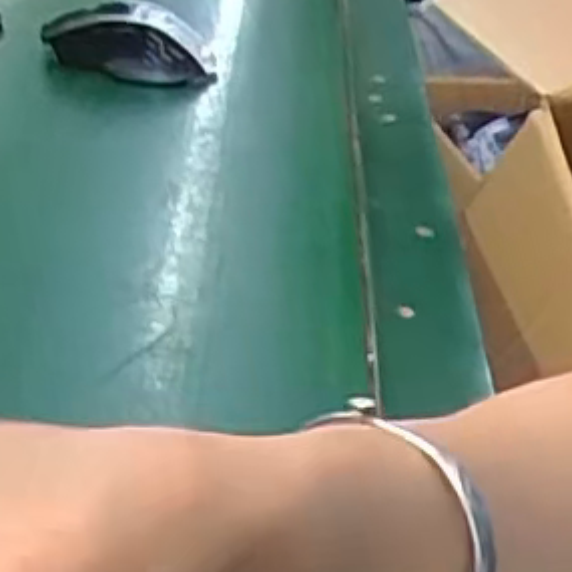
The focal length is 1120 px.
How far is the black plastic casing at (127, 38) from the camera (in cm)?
74.5
